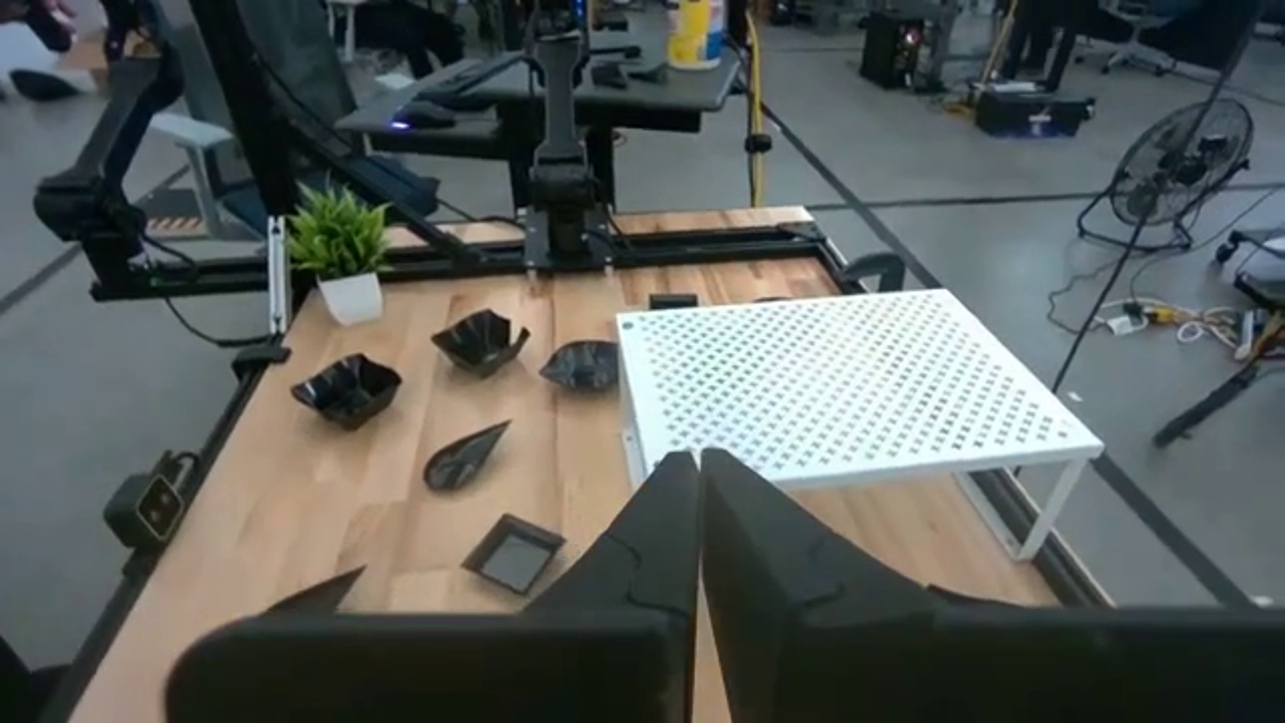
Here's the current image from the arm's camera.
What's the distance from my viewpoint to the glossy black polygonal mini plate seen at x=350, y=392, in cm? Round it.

66cm

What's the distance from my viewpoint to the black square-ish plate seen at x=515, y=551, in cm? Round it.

53cm

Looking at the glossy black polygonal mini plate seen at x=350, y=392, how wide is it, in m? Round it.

0.08m

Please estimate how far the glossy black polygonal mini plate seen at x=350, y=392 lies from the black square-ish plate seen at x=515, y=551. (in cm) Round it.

26cm

